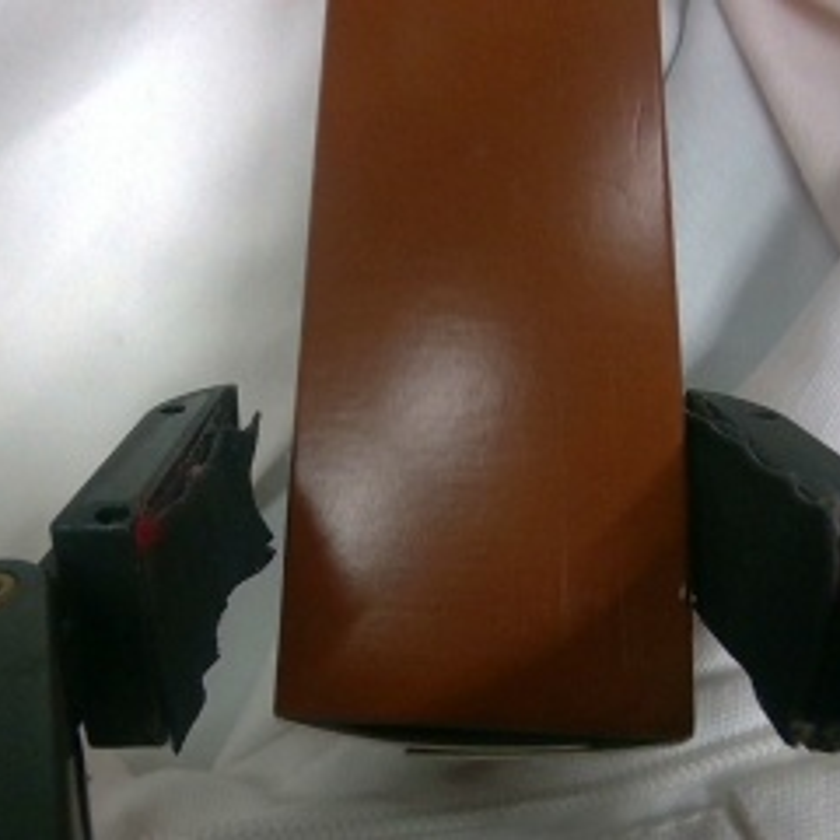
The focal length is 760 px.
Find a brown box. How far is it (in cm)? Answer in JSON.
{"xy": [488, 351], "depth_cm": 8.6}
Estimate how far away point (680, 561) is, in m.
0.079
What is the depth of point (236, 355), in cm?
17.0
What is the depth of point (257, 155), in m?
0.173
